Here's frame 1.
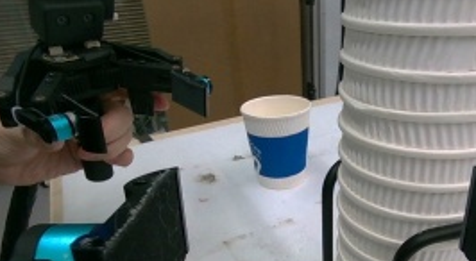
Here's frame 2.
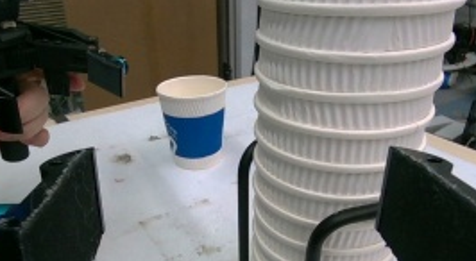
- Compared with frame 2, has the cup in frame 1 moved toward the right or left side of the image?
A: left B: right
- B
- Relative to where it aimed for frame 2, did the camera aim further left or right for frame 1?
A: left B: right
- A
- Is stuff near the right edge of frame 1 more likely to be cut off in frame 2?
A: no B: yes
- A
